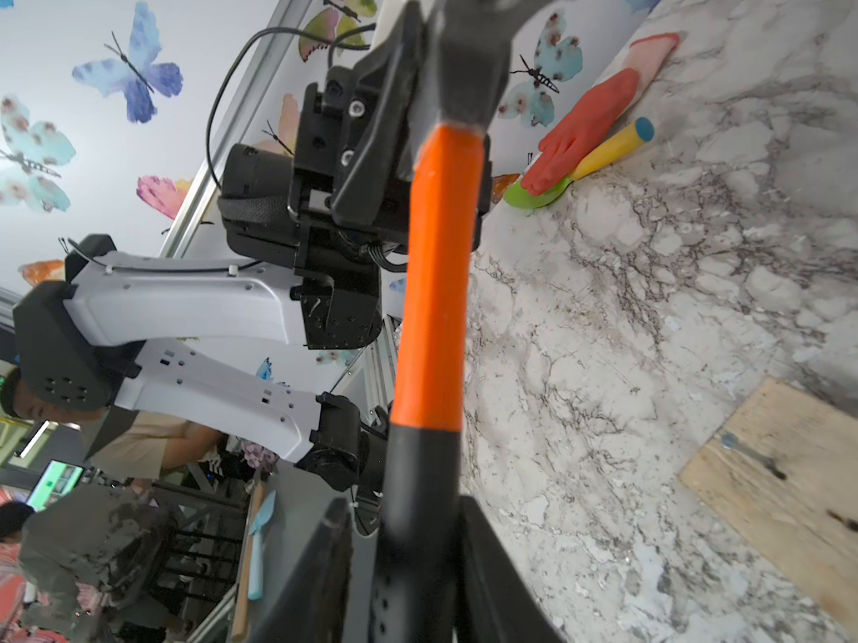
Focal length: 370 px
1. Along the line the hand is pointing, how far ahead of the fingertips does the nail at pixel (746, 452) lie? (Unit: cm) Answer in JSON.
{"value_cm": 8.8}
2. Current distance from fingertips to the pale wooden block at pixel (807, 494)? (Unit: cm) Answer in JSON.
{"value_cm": 23.3}
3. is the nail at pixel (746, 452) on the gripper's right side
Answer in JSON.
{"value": true}
